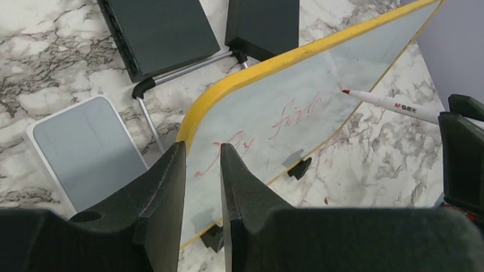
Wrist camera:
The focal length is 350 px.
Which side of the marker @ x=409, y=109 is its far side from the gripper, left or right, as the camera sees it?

right

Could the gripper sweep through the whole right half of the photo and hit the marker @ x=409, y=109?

yes

